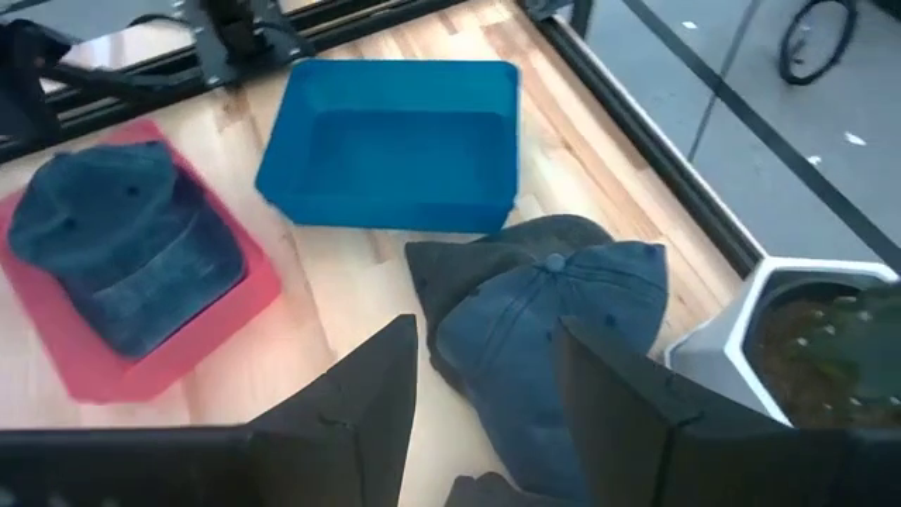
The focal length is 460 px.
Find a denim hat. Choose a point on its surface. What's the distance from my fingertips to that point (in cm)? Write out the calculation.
Where the fingertips would meet: pixel (491, 335), depth ~ 10.9 cm
Denim hat: pixel (117, 226), depth ~ 39.4 cm
Ahead = object depth - fingertip depth = 39.4 - 10.9 = 28.5 cm
Right of the fingertips ~ -29.7 cm
Down from the fingertips ~ -4.6 cm
Distance = sqrt(ahead**2 + right**2 + down**2) = sqrt(28.5**2 + (-29.7)**2 + (-4.6)**2) = 41.4 cm
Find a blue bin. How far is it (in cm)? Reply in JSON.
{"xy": [392, 157], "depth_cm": 53.5}
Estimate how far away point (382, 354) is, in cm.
8.0
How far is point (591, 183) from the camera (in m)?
0.500
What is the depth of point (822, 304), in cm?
29.2
